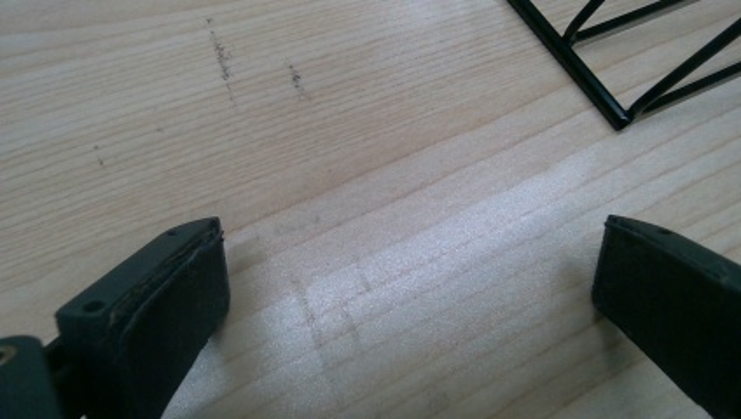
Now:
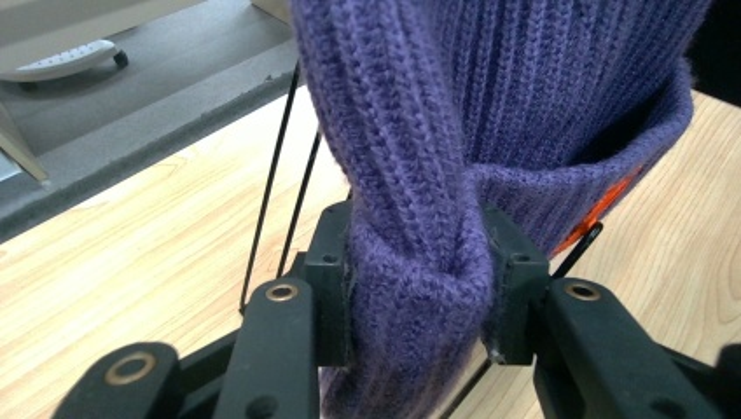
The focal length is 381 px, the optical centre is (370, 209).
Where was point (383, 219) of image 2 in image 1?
moved
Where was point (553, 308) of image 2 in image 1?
on the gripper
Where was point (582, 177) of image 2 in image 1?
out of view
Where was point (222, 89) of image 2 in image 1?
out of view
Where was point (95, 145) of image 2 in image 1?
out of view
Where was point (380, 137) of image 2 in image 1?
out of view
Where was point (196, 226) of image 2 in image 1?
out of view
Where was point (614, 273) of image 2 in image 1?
out of view
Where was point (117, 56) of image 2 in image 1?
out of view
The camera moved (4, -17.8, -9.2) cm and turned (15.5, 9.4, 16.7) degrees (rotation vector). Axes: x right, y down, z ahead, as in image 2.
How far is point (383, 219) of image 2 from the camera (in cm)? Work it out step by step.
Match in image 1: it moved, so can't triangulate
Depth by eye: about 6.9 cm
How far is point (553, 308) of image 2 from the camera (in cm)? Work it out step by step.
Match in image 1: it moves with the camera, so can't triangulate
Depth by eye: about 6.7 cm
